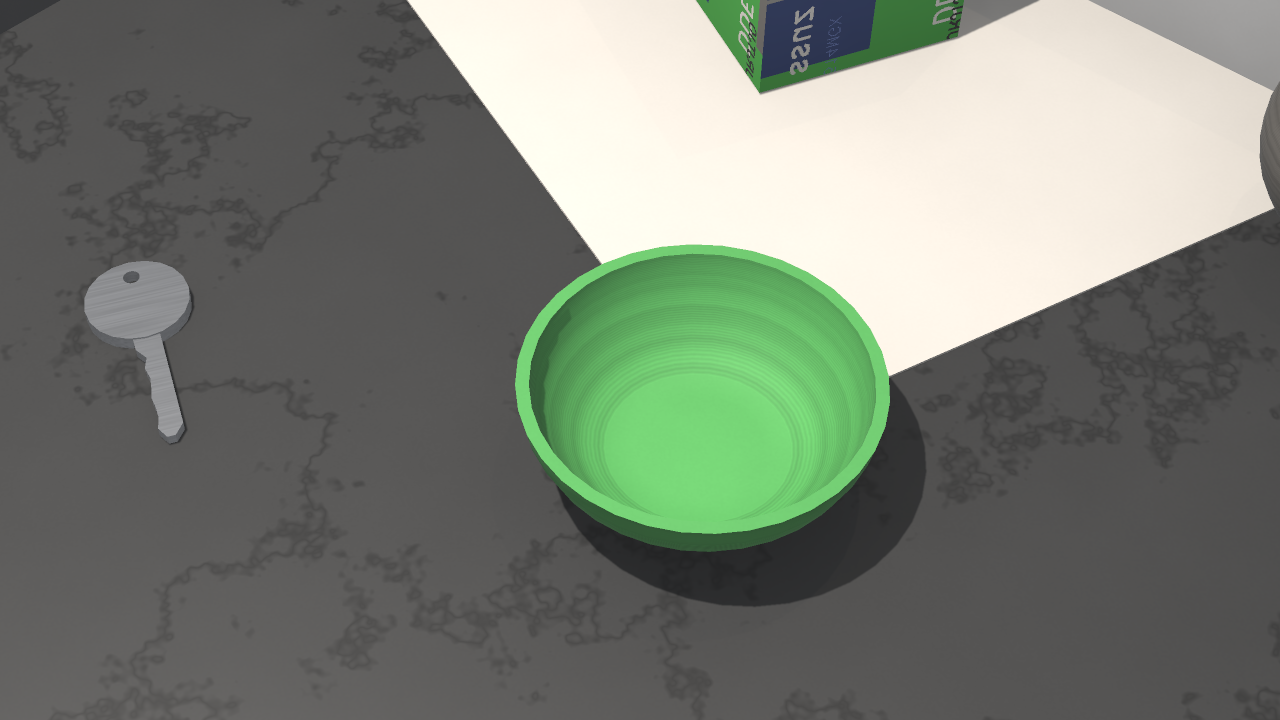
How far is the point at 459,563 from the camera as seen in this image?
45.3 cm

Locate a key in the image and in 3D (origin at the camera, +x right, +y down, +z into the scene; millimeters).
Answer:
[143,325], at (-118, -8, 491)

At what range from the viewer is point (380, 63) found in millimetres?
558

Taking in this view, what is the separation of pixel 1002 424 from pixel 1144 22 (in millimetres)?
152

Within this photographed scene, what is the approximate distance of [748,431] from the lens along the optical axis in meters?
0.472

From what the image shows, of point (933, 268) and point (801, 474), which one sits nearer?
point (801, 474)

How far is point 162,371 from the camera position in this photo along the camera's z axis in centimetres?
48.3

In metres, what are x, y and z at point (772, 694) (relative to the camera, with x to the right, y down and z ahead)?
(0.028, 0.070, 0.433)

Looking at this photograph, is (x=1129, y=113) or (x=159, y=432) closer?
(x=159, y=432)

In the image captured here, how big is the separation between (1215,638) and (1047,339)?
0.088 m

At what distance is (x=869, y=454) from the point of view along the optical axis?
0.439 meters

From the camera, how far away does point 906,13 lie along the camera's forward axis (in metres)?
0.552

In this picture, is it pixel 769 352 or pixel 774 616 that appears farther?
pixel 769 352

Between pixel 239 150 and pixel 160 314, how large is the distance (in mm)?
61

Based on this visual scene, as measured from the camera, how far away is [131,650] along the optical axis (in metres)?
0.437

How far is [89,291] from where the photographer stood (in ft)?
1.633

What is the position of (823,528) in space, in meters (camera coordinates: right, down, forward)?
(0.041, 0.038, 0.461)

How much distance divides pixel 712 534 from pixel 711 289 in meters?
0.077
